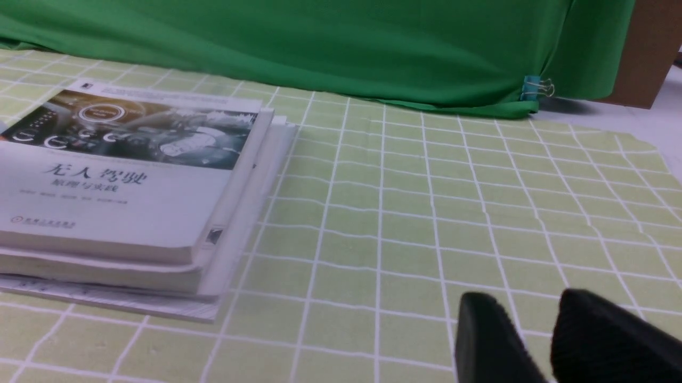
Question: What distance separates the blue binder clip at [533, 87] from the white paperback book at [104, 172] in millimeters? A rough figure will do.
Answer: 504 millimeters

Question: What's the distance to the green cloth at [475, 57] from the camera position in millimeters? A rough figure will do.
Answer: 610 millimeters

